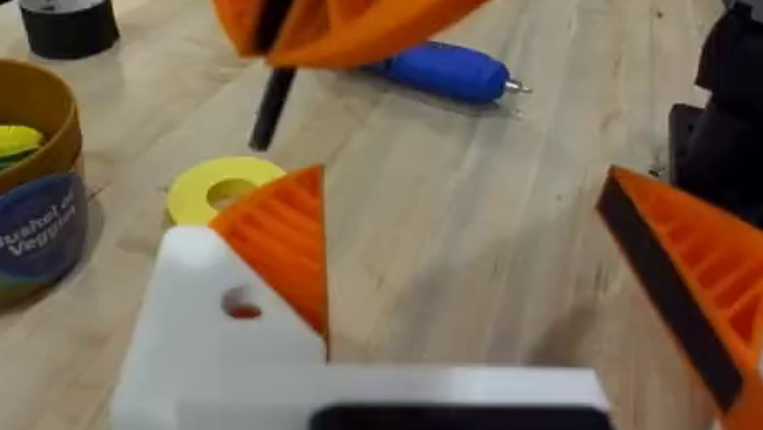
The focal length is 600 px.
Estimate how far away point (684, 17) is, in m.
0.744
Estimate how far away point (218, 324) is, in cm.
10.5
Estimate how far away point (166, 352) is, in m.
0.099
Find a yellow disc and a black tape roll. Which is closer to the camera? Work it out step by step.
Yellow disc: pixel (214, 181), depth ≈ 42.5 cm
Black tape roll: pixel (67, 7), depth ≈ 58.1 cm
Depths: 42.5 < 58.1
Closer to the camera: yellow disc
